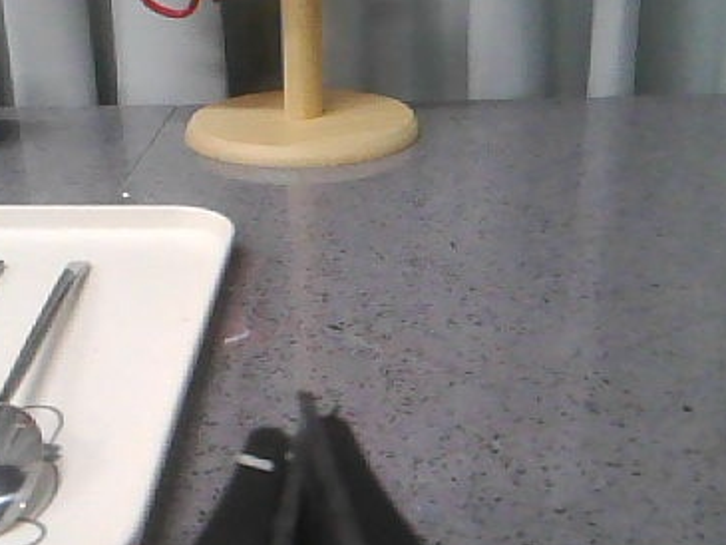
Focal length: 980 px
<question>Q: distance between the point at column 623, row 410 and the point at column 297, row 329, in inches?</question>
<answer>4.8in</answer>
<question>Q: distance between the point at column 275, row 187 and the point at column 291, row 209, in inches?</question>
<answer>1.5in</answer>
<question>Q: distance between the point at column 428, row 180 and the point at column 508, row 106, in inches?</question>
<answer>7.0in</answer>
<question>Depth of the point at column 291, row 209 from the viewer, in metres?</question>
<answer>0.500m</answer>
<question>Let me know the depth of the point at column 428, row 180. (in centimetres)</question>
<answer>54.1cm</answer>
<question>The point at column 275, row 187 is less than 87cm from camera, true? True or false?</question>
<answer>true</answer>
